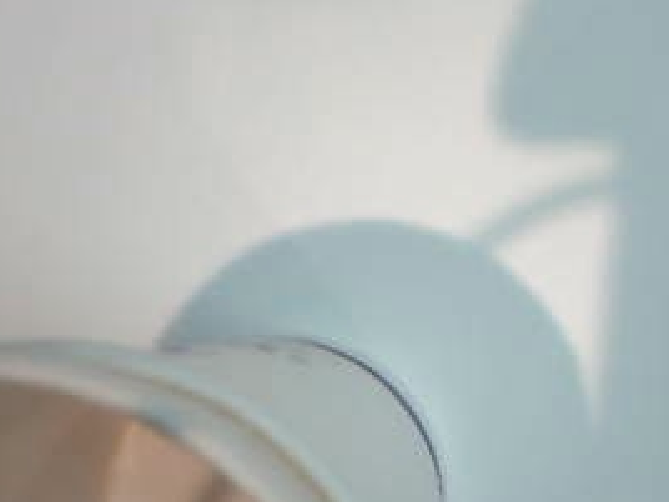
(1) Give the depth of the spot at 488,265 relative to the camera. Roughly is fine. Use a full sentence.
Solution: Seen from the camera, the spot at 488,265 lies at a depth of 0.19 m.
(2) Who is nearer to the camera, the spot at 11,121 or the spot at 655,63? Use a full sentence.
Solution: In this photo, of the spot at 11,121 and the spot at 655,63, the one closer to the camera is the spot at 655,63.
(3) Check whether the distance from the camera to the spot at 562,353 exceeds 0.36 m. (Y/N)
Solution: N.
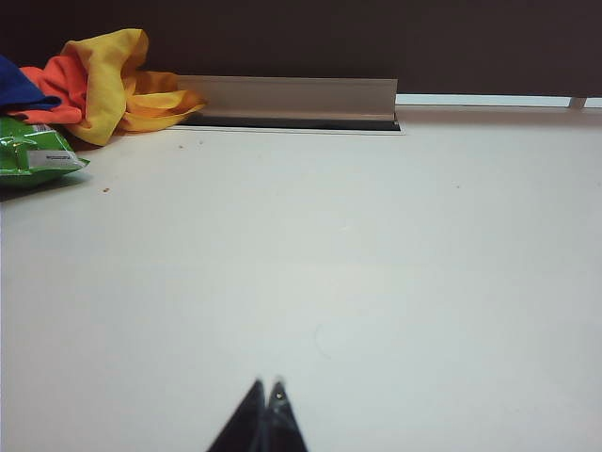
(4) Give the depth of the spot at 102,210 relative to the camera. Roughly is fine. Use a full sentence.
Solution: Seen from the camera, the spot at 102,210 lies at a depth of 0.45 m.
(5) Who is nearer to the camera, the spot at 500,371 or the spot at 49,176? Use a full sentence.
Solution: In this photo, of the spot at 500,371 and the spot at 49,176, the one closer to the camera is the spot at 500,371.
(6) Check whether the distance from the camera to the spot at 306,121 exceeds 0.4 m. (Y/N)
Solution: Y.
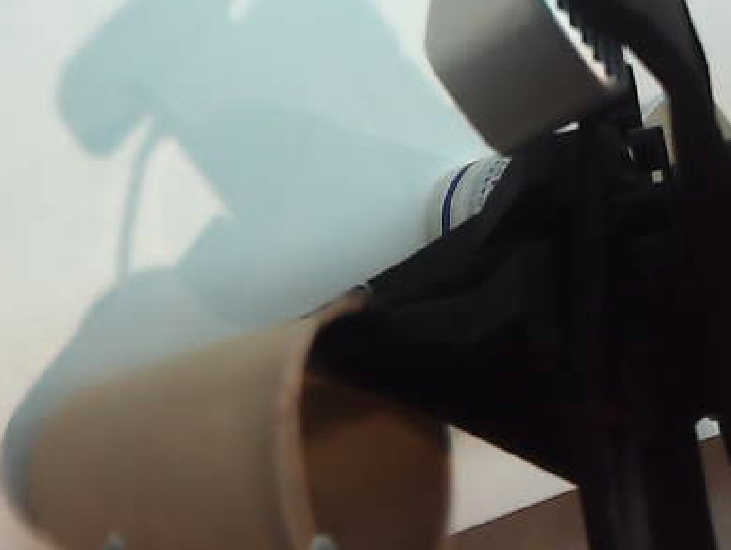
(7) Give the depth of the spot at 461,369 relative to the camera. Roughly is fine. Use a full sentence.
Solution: Seen from the camera, the spot at 461,369 lies at a depth of 0.20 m.
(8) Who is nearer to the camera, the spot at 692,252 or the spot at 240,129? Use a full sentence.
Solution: In this photo, of the spot at 692,252 and the spot at 240,129, the one closer to the camera is the spot at 692,252.
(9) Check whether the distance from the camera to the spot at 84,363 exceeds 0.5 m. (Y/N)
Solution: N.
